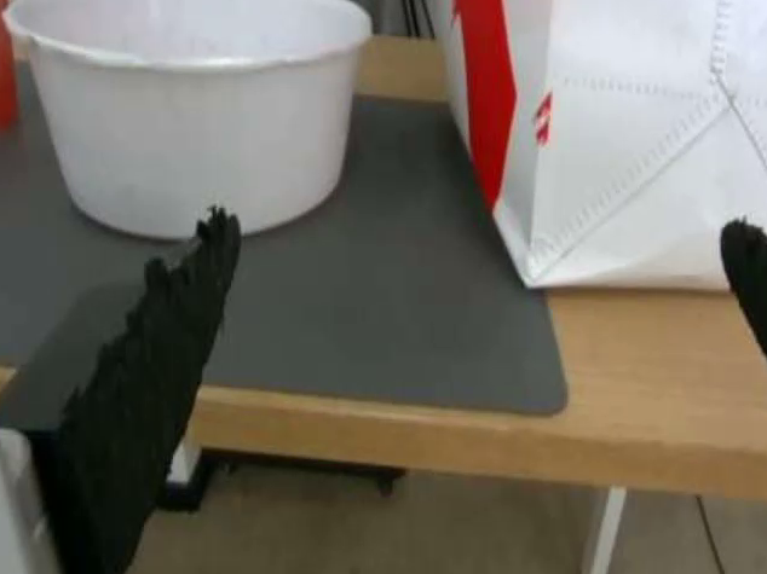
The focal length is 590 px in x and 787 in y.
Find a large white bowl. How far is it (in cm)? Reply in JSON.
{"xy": [194, 93], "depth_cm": 31.5}
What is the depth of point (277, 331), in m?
0.302
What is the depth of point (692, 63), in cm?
31.1
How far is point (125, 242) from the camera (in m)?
0.357
